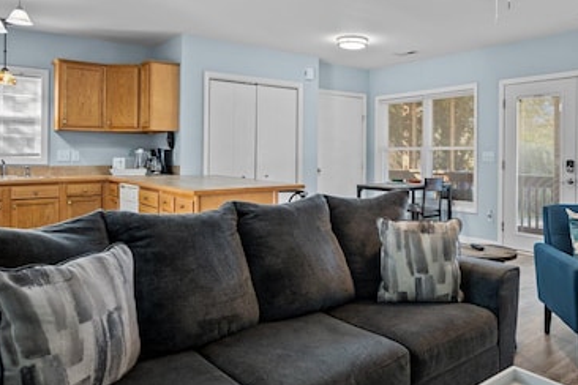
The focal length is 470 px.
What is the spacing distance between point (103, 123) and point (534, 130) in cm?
513

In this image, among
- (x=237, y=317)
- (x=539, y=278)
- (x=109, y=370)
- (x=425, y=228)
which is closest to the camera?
(x=109, y=370)

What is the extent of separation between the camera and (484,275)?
2235 mm

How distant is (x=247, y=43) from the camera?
597 cm

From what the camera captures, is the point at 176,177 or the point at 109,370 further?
the point at 176,177

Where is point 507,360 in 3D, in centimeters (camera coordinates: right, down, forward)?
(107, 82, 224)

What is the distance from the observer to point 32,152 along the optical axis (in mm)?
5968

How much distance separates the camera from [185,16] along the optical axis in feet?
16.0

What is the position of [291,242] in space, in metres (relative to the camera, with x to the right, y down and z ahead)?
(0.02, 0.22, 2.21)

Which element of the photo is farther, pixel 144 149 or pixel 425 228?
pixel 144 149

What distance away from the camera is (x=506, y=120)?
5405mm

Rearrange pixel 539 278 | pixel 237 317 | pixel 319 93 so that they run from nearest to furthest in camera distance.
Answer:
pixel 237 317 < pixel 539 278 < pixel 319 93

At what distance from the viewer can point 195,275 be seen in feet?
6.39

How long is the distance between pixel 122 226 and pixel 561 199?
465 centimetres

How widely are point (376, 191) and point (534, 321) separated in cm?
349

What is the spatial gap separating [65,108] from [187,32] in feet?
5.32

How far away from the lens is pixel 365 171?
765 cm

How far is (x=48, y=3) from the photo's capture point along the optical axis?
4.69 m

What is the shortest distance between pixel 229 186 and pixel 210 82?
8.09 feet

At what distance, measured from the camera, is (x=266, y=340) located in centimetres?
191

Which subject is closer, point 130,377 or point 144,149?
point 130,377

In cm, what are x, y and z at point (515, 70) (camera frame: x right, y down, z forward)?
(275, -148, 524)

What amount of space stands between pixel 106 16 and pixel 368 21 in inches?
105
